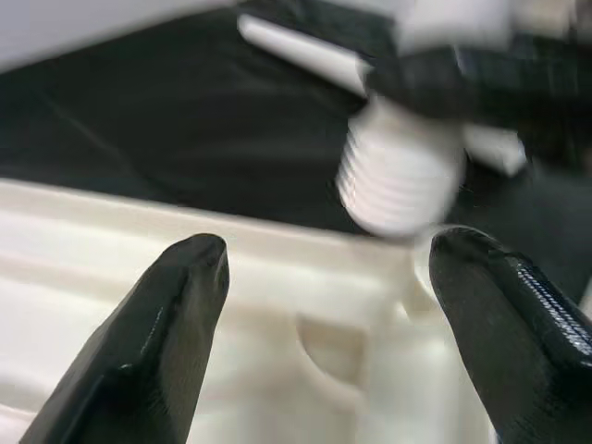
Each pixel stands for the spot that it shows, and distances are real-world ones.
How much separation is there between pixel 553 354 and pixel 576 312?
0.033 ft

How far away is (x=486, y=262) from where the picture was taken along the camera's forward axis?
7.6 cm

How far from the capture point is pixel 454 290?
0.088m

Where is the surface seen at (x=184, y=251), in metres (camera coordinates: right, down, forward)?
(-0.025, 0.007, 0.084)

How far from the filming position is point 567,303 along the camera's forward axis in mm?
63

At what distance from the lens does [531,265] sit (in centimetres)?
7.2

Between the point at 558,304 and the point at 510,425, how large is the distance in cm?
2.4

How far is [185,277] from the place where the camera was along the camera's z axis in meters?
0.072

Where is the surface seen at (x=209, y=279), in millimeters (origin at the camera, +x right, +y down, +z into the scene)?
(-20, 13, 84)

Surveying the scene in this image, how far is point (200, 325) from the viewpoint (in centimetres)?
7.9

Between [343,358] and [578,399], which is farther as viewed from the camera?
[343,358]

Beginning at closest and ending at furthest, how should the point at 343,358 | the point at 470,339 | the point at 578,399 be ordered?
the point at 578,399, the point at 470,339, the point at 343,358

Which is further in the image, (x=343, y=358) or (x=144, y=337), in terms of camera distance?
(x=343, y=358)

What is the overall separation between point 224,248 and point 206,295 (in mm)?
19

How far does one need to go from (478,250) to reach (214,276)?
0.059 meters

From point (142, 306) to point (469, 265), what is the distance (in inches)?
2.56

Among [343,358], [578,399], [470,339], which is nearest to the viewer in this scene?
[578,399]

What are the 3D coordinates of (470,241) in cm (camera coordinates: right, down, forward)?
(3.9, 0.5, 8.5)

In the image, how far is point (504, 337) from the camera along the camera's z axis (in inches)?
2.67

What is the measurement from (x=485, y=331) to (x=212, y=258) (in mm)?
59

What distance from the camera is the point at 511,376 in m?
0.067

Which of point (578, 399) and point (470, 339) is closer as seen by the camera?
point (578, 399)

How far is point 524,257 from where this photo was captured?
7.5cm
